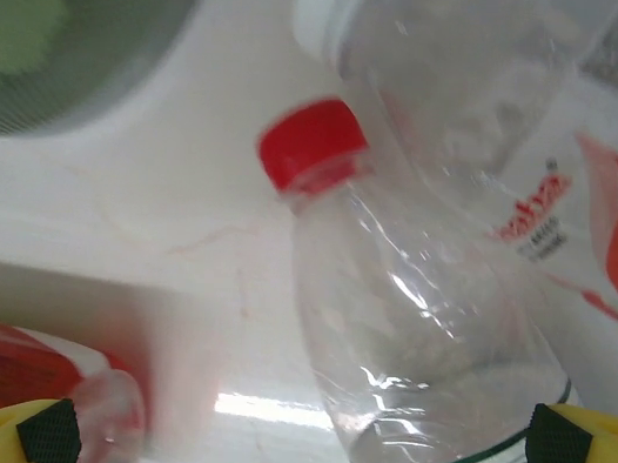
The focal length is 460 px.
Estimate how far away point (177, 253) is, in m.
0.201
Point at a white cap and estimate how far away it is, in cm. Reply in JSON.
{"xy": [328, 1], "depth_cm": 12.7}
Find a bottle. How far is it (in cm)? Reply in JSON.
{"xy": [524, 89], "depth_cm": 9.8}
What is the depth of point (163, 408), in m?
0.212
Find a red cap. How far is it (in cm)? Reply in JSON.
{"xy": [320, 131], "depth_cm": 13.7}
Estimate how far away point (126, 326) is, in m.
0.215
